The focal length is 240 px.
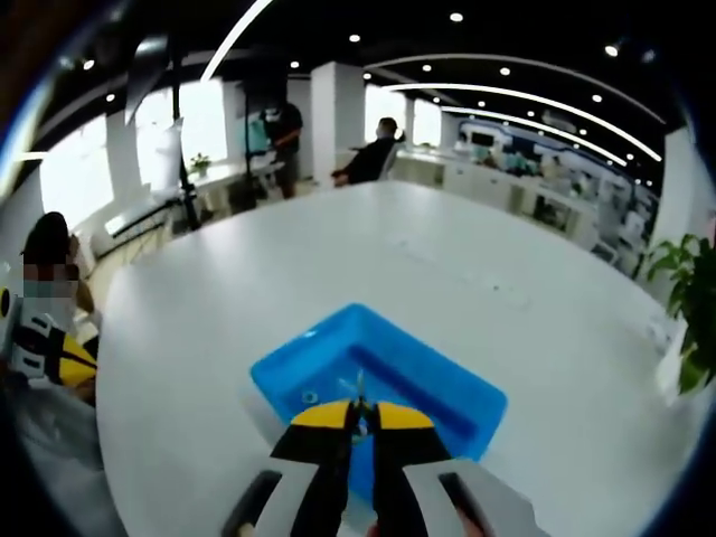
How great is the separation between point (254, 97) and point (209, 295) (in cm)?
158.9

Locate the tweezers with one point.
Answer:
(358, 394)

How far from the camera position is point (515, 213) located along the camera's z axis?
2278mm

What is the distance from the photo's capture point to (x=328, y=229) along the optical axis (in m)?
0.524

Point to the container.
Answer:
[425, 386]

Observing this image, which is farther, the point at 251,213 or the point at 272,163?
the point at 272,163

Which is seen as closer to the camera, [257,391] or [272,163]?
[257,391]

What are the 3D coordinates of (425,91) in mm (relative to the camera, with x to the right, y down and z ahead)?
(1439, -4318, 3815)

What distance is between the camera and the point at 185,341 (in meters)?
0.243

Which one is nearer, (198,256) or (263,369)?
(263,369)

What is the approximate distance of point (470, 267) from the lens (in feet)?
1.320

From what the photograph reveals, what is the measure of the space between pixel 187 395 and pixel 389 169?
1.808 m

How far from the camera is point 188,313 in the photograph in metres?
0.285

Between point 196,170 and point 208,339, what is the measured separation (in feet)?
9.120

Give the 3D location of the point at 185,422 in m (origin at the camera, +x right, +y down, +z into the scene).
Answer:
(-0.175, 0.136, 0.157)

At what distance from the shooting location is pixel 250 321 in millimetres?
282

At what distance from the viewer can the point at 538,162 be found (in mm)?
3238

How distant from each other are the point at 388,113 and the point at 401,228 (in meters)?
4.898

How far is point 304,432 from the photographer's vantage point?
0.239ft
